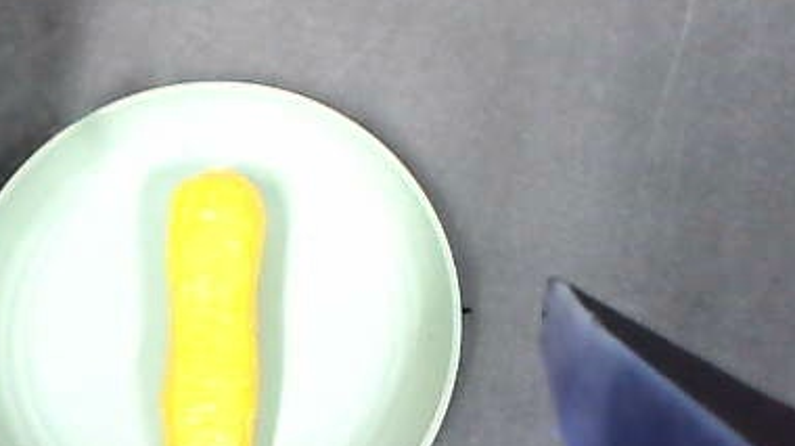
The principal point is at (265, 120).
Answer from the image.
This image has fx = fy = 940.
in camera coordinates (x right, y down, z forward), what is the position of the corn? use mm.
=> (-20, 80, 350)
